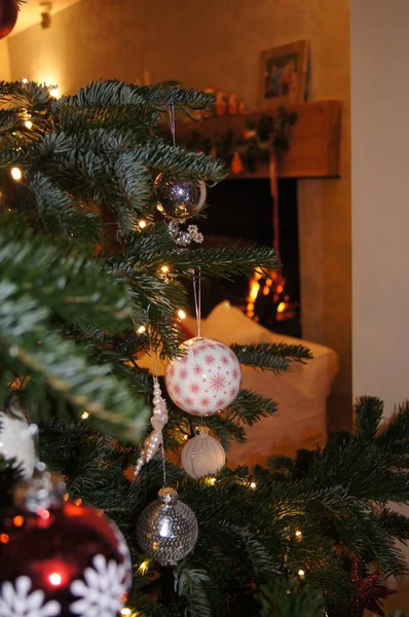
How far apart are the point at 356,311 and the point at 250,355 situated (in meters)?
0.35

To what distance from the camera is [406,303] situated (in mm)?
1073

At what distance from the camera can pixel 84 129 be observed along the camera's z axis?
20.7 inches

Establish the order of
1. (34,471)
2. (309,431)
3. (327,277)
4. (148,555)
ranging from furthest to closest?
1. (327,277)
2. (309,431)
3. (148,555)
4. (34,471)

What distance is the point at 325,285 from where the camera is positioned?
118 inches

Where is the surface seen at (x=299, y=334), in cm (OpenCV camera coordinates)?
(46, 13, 316)

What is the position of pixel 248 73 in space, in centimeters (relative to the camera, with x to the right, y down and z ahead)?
(21, -115, 316)

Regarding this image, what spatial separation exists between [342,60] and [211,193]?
1.02 metres

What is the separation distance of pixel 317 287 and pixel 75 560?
278 cm

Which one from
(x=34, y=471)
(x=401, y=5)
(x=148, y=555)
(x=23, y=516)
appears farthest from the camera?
(x=401, y=5)

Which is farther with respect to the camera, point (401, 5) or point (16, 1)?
point (401, 5)

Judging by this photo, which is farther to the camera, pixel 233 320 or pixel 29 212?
pixel 233 320

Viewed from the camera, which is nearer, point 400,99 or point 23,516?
point 23,516

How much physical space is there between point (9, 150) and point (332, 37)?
257cm

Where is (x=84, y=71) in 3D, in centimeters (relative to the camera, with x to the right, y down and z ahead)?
(-81, -160, 436)

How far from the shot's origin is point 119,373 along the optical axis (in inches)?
18.7

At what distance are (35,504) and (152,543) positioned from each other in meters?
0.26

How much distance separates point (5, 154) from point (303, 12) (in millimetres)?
2723

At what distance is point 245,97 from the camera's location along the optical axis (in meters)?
3.20

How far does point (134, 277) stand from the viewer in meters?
0.52

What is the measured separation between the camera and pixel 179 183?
0.69 metres

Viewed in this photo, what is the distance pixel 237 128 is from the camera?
10.1 ft

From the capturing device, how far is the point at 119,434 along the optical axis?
11.2 inches
